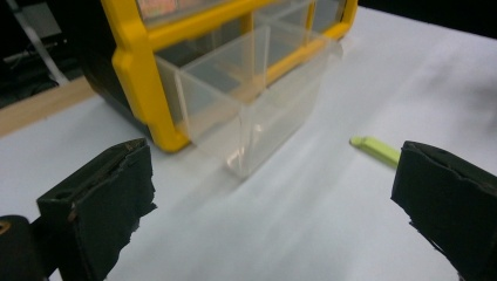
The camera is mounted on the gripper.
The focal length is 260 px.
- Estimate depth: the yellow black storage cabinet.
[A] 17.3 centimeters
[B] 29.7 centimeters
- [A]
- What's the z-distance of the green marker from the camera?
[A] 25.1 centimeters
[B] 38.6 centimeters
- [A]
